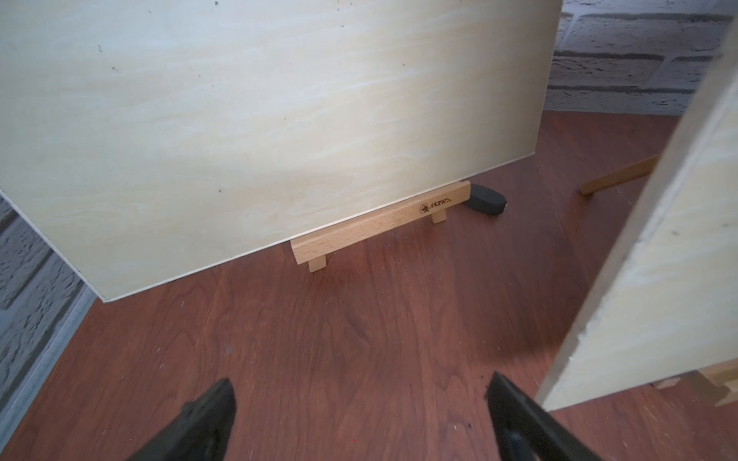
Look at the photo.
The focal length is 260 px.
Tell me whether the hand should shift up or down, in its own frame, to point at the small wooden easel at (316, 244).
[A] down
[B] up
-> A
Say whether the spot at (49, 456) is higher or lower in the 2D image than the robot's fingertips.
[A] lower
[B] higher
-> A
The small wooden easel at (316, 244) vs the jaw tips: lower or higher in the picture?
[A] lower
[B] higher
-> B
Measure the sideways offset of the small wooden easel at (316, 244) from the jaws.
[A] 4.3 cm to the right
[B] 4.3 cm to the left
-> B
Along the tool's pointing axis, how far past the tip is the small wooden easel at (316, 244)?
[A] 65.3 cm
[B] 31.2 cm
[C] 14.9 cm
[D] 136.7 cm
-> C
